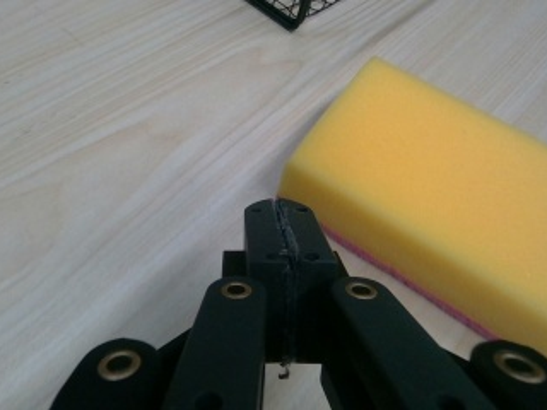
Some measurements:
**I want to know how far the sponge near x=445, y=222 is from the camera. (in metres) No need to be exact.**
0.13 metres

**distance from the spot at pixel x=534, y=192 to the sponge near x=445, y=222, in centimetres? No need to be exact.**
4 centimetres

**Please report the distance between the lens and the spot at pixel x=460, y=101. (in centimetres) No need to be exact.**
16 centimetres

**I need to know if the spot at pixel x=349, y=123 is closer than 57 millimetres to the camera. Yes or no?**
No

